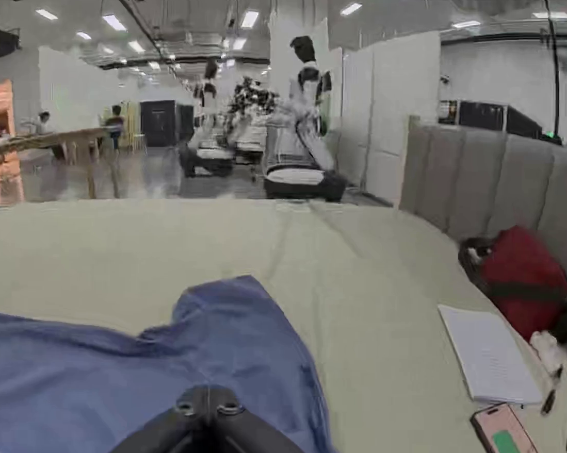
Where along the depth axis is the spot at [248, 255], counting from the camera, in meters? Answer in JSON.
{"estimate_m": 0.614}
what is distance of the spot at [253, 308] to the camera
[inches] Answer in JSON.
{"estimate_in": 15.7}
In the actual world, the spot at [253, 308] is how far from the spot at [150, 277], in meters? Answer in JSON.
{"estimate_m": 0.214}
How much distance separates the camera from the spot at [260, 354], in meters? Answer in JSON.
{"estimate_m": 0.324}
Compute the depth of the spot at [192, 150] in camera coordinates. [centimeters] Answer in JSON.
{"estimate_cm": 361.4}
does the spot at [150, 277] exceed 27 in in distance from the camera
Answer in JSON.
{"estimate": false}
